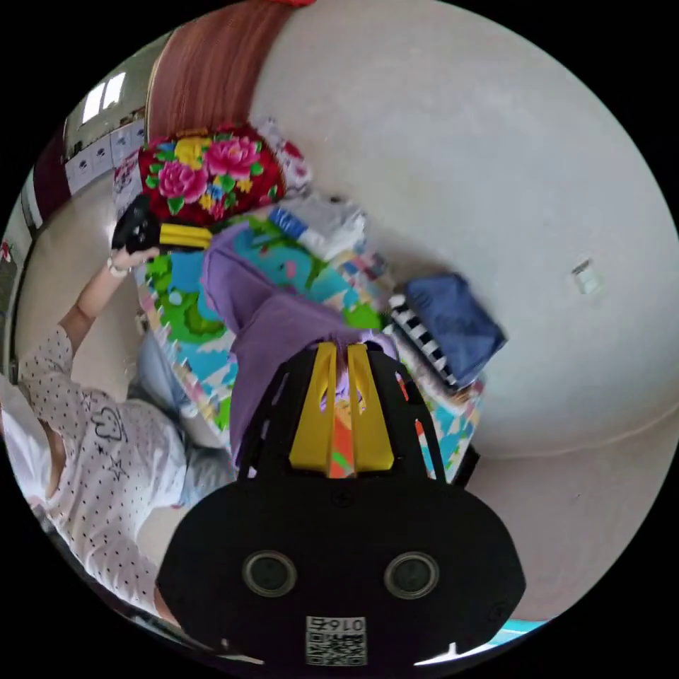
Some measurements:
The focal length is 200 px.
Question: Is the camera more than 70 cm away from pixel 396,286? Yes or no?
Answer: yes

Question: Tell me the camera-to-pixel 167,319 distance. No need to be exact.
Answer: approximately 55 cm

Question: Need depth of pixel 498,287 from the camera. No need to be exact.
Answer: approximately 72 cm

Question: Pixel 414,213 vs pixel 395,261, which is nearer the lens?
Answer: pixel 414,213

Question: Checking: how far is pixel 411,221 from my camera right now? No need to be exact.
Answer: approximately 82 cm

